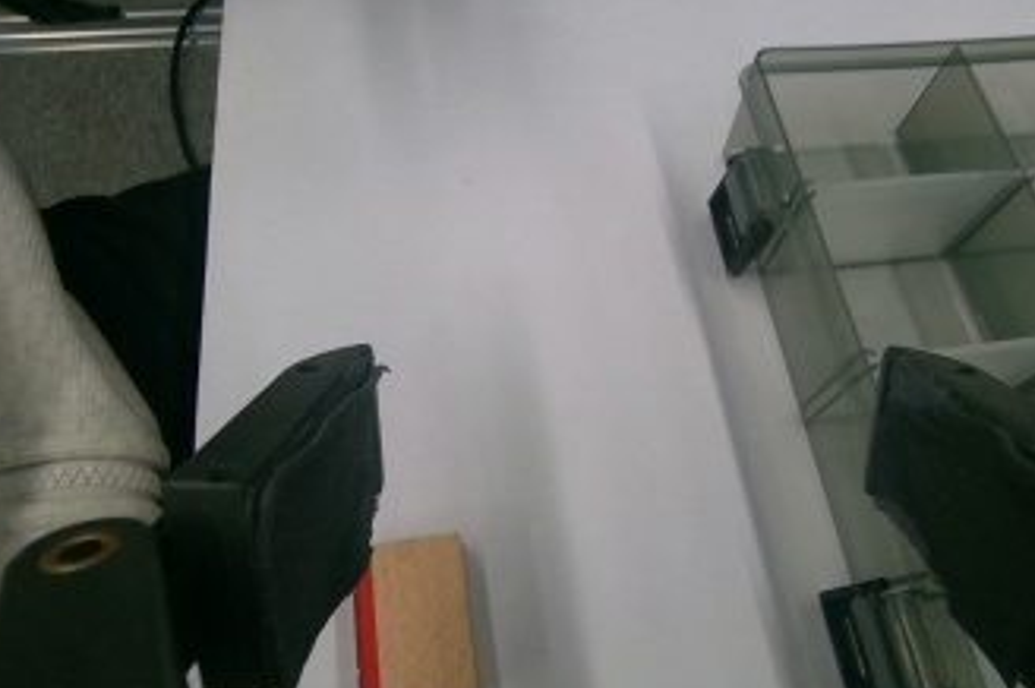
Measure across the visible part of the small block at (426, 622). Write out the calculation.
Real size ≈ 2.5 cm
Edges: (354, 631), (470, 618)
Apparent size = √((470 - 354)² + (631 - 618)²) = 117 px
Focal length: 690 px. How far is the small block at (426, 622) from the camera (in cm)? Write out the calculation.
Depth = focal length × real size / apparent size = 690 × 2.5 / 117 = 14.7 cm
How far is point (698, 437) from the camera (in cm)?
18.9
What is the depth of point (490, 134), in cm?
23.0
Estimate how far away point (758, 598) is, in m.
0.172
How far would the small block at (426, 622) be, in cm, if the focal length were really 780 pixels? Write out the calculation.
Depth = focal length × real size / apparent size = 780 × 2.5 / 117 = 16.7 cm
